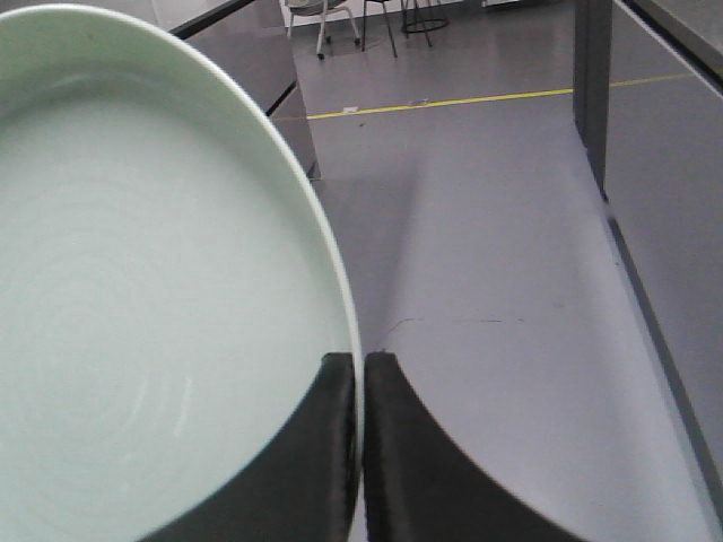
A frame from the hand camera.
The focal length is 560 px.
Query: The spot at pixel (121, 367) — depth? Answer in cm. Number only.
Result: 16.2
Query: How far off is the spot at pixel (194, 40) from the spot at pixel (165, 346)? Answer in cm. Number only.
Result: 166.8
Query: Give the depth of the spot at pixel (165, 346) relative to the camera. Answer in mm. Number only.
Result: 161
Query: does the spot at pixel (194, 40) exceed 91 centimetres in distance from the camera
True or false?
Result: true
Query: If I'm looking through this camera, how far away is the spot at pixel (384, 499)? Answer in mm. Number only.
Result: 70
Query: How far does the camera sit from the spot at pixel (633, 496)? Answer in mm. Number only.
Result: 1149
